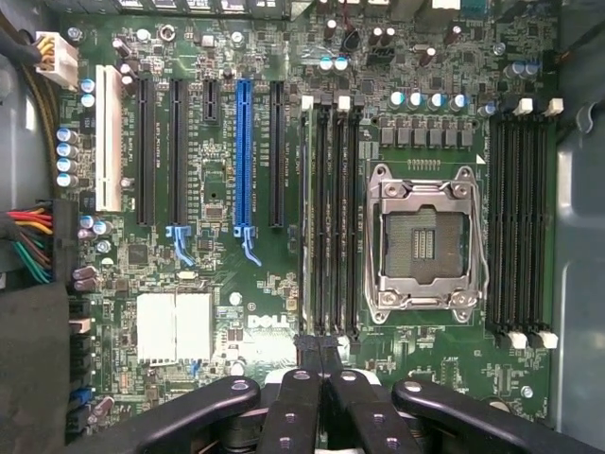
<question>which of the spot at pixel (495, 419) and the empty processor socket at (425, 241) does the camera see from farther away</question>
<answer>the empty processor socket at (425, 241)</answer>
<question>what is distance of the board at (267, 284) to the camera
I need it in centimeters.</question>
<answer>about 23.9 centimeters</answer>
<question>How far away from the viewer does the spot at pixel (222, 139) sit, in centimeters?</question>
<answer>about 23.5 centimeters</answer>
<question>If I drew a straight line from the empty processor socket at (425, 241) to the spot at pixel (222, 139), how long would it be, in centimeters?</question>
<answer>about 14.6 centimeters</answer>
<question>Can you measure the spot at pixel (406, 253) to the board at (267, 284), in centimeters?</question>
<answer>about 9.2 centimeters</answer>
<question>Tell me the distance from the viewpoint to the spot at pixel (568, 57). I need it in centimeters.</question>
<answer>about 23.4 centimeters</answer>
